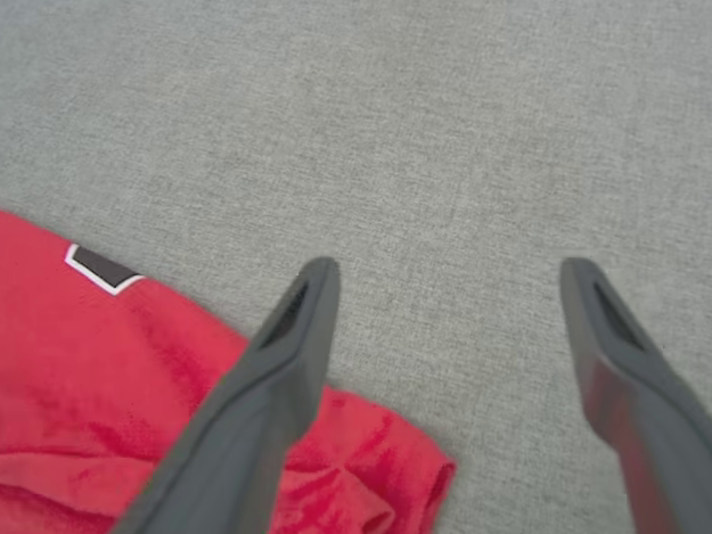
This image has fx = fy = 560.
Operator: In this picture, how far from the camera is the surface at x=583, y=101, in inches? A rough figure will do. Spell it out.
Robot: Nine inches
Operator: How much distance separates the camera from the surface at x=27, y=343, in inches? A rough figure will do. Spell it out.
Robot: Ten inches
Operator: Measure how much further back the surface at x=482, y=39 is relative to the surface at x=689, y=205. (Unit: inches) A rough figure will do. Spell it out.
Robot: Two inches
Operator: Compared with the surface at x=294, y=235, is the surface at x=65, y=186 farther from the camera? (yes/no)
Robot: Yes
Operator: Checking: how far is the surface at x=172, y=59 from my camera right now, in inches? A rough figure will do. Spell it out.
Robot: Twelve inches
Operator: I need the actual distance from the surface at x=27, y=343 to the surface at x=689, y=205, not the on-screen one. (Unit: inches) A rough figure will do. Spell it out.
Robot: Eleven inches
